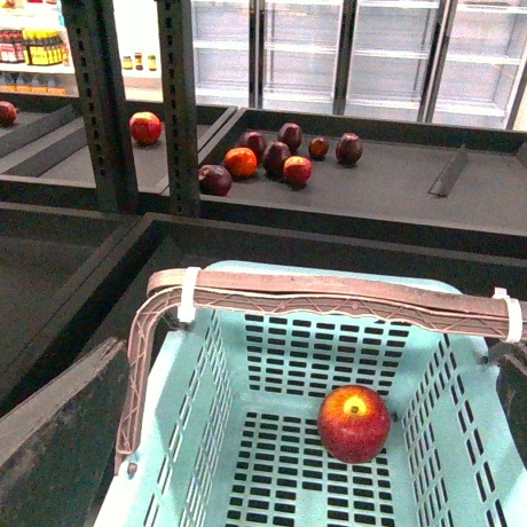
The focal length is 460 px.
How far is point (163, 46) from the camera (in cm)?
73.3
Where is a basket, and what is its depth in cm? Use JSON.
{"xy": [282, 356], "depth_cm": 56.1}
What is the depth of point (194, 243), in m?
0.896
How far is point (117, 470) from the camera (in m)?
0.310
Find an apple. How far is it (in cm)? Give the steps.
Pixel: (353, 422)
Edge pixels: (339, 460), (366, 388)
Size in pixels = √((366 − 339)² + (460 − 388)²) = 77 px
Physical size ≈ 8.5 cm
Depth = focal length × physical size ÷ size in pixels = 460 × 8.5 ÷ 77 = 50.8 cm
